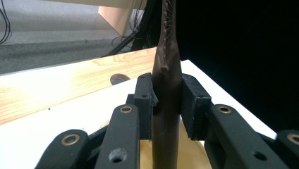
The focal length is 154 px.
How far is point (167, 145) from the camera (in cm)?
10.2
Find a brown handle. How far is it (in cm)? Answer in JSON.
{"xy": [166, 66], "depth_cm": 9.1}
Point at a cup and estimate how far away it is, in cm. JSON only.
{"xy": [190, 155], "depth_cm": 14.3}
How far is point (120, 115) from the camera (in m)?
0.069
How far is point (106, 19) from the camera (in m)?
2.060
